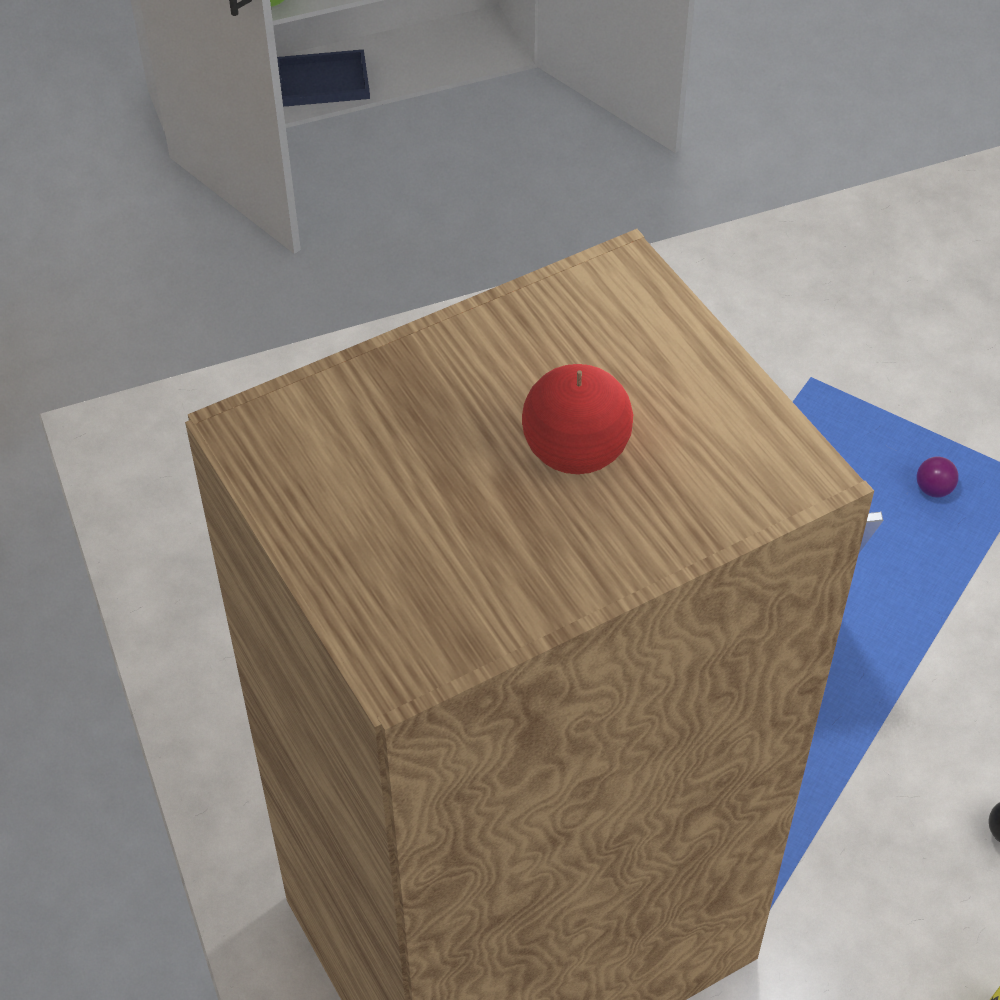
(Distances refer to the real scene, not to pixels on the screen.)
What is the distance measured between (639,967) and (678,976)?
73 mm

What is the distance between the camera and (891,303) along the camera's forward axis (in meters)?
1.951

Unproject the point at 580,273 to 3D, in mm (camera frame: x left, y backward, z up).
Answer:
(-49, -1119, 139)

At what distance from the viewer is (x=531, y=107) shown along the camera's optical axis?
325.9 centimetres

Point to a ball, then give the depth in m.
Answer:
(937, 477), 1.757 m

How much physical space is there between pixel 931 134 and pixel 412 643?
2500 mm

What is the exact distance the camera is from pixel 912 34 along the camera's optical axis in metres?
3.383

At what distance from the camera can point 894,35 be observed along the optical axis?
11.094 feet

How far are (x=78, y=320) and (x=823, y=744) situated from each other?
1712mm

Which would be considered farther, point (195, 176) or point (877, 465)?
point (195, 176)

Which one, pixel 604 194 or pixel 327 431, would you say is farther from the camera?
pixel 604 194

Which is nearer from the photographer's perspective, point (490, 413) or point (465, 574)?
point (465, 574)

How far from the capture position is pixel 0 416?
2811 mm

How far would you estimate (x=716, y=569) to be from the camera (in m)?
0.981

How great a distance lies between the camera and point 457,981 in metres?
1.195

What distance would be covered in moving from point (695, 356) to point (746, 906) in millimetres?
505

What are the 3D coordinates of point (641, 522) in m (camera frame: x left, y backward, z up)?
(-0.077, -1.000, -0.012)

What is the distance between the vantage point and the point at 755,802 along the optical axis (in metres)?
1.246
